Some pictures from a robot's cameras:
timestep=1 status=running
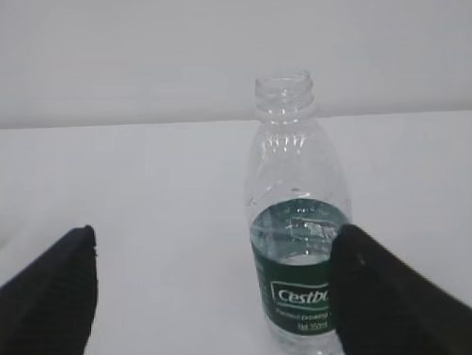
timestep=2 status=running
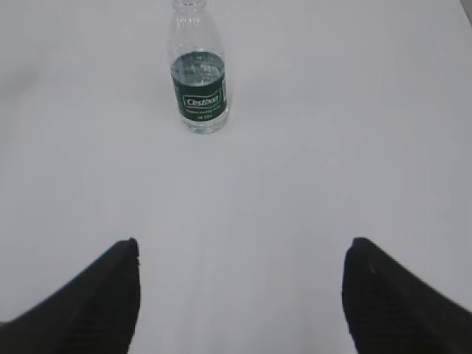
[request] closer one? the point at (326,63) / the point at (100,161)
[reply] The point at (100,161).
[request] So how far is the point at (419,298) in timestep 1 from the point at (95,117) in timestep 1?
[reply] Straight line: 0.632 meters.
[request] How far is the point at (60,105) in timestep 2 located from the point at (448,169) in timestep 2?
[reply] Close to 0.473 meters.
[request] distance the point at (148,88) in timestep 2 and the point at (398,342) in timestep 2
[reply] Just about 0.500 meters.
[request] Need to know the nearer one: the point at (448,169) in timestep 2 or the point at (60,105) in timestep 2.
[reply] The point at (448,169) in timestep 2 is nearer the lens.
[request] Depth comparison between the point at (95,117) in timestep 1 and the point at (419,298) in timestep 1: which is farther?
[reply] My answer is the point at (95,117) in timestep 1.
